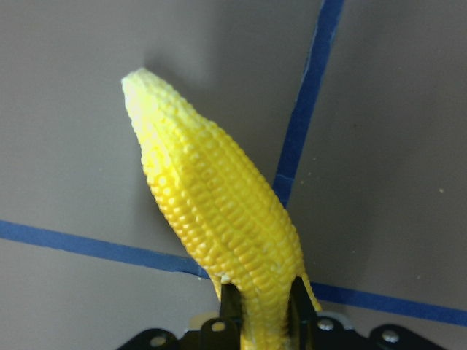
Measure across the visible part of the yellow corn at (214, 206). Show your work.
Real size ≈ 4.4 cm
Edges: (174, 230), (263, 178)
Size in the image = √((263 − 174)² + (230 − 178)²) = 103 px
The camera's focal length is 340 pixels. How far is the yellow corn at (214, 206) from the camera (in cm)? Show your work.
Depth = focal length × real size ÷ size in the image = 340 × 4.4 ÷ 103 = 14.5 cm
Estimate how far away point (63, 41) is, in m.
0.159
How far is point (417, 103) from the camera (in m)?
0.169
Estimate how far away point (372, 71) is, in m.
0.165
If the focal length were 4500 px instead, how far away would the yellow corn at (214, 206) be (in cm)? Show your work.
Depth = focal length × real size ÷ size in the image = 4500 × 4.4 ÷ 103 = 192.2 cm
